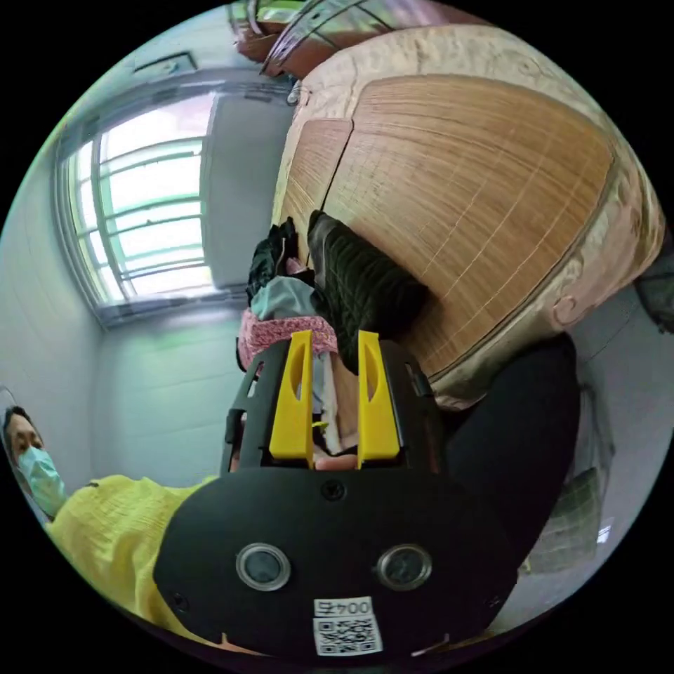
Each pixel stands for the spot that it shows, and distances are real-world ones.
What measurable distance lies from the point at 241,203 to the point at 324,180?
157.8cm

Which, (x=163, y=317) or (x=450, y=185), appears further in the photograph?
(x=163, y=317)

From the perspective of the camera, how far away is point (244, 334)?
0.846m

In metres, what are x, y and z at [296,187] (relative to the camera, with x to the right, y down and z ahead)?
(-0.201, -0.748, 0.775)

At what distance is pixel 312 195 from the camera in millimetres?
641

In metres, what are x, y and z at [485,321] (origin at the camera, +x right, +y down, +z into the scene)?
(0.214, -0.027, 0.233)

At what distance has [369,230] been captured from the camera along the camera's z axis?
427 millimetres

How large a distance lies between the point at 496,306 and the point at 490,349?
63 mm

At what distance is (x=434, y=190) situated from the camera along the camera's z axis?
0.842 feet

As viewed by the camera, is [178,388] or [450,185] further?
[178,388]

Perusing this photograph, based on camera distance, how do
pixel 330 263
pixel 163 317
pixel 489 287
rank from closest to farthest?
pixel 489 287 → pixel 330 263 → pixel 163 317

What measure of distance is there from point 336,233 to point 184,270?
260.7 cm

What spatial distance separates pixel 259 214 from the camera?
1.706m

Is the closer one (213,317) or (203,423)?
(203,423)

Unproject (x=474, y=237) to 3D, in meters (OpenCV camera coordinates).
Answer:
(0.203, -0.151, 0.222)

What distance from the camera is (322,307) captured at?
0.583 meters

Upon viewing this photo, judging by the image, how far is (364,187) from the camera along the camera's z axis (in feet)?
1.340

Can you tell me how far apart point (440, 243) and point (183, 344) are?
9.200ft

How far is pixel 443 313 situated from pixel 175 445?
2469mm

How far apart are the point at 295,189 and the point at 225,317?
2.201 meters

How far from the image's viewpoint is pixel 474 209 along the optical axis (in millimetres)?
209

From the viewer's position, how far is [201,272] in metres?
2.126

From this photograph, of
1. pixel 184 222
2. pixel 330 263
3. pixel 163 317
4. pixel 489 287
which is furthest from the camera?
pixel 163 317
